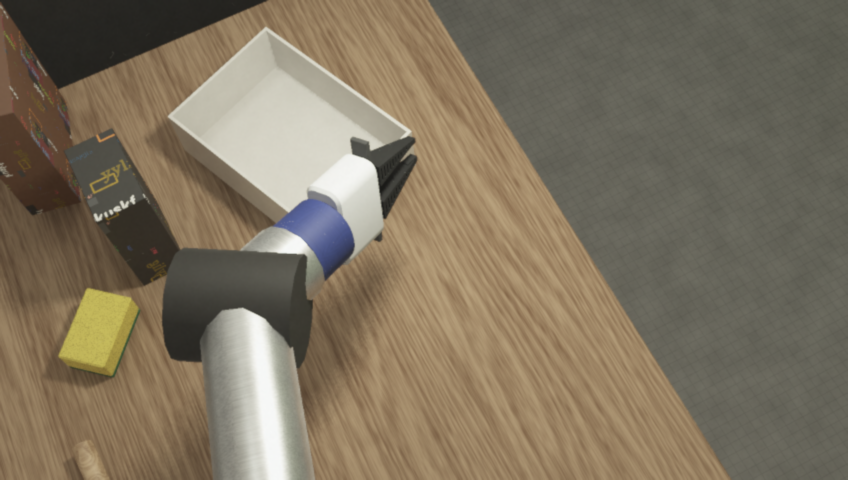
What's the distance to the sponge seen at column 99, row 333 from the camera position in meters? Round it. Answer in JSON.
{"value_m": 1.2}
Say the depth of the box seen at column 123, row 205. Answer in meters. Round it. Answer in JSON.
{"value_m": 1.1}
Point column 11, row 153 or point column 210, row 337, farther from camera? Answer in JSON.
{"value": "point column 11, row 153"}
